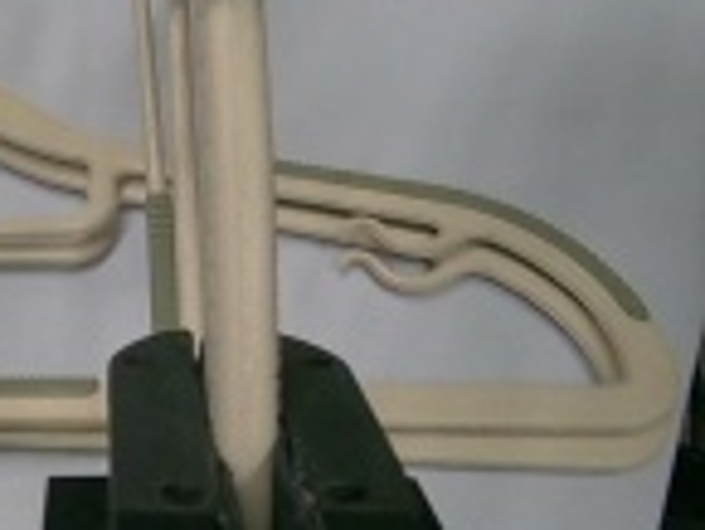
Tell me the distance from the camera to pixel (401, 410). Report lengths in centimeters. Return JSON.
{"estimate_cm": 25.5}

I want to know how far pixel (678, 201) is from the camera. Report lengths in centimeters. Return JSON.
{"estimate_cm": 31.2}

I wonder if pixel (328, 196) is further away from the camera than pixel (444, 46). Return JSON.
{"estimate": false}

Tell me the distance from the viewpoint to pixel (381, 123). Report lengths in centimeters. Return JSON.
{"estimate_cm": 31.7}

camera to pixel (469, 36) distance pls
Report lengths in centimeters. Return JSON.
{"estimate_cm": 34.6}

What is the depth value of pixel (517, 109) in centimeters? Return JSON.
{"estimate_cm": 32.9}

